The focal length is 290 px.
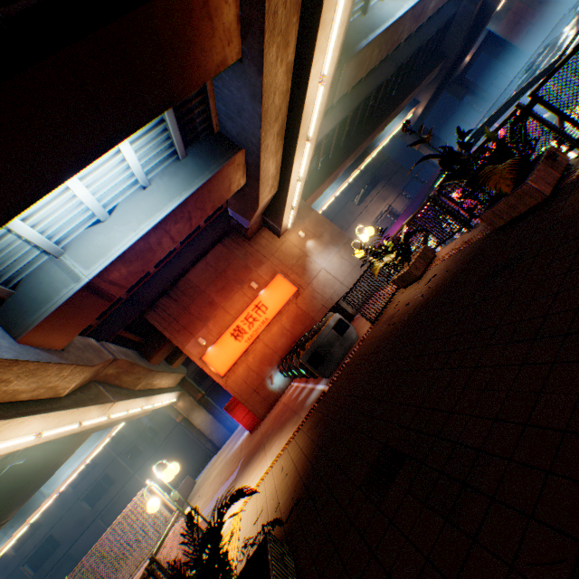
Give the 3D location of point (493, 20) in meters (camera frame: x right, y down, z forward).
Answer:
(24.20, -31.93, 34.34)

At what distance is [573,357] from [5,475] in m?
25.0

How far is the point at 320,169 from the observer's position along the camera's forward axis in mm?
25062

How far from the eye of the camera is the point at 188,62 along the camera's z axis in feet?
22.4

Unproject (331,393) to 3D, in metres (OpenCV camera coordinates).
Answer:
(1.08, 2.65, 7.41)

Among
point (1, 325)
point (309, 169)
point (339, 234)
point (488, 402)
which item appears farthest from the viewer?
point (309, 169)

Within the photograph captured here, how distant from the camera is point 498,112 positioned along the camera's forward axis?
15.4 metres

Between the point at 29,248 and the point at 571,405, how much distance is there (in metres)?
11.6

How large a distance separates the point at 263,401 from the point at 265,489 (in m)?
9.51

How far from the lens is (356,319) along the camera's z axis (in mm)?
12086

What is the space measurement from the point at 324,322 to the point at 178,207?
652cm

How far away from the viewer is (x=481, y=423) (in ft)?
8.23

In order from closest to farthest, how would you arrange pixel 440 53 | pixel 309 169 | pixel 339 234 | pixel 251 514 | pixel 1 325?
pixel 251 514, pixel 1 325, pixel 339 234, pixel 309 169, pixel 440 53

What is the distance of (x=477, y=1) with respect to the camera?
26906 mm

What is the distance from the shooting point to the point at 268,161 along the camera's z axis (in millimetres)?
11617

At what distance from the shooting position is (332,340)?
9227mm

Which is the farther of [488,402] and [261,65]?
[261,65]

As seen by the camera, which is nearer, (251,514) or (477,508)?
(477,508)

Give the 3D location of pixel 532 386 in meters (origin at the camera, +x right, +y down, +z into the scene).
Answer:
(1.96, 0.78, 2.33)

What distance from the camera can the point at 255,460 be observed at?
9680mm

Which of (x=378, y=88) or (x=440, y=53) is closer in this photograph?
(x=378, y=88)

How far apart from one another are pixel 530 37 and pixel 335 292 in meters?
41.4

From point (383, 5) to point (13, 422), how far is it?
911 inches
